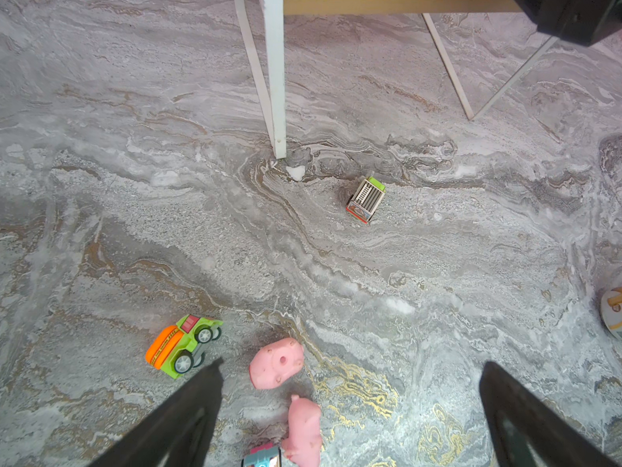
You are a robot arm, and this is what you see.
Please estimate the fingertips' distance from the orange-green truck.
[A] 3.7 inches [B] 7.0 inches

B

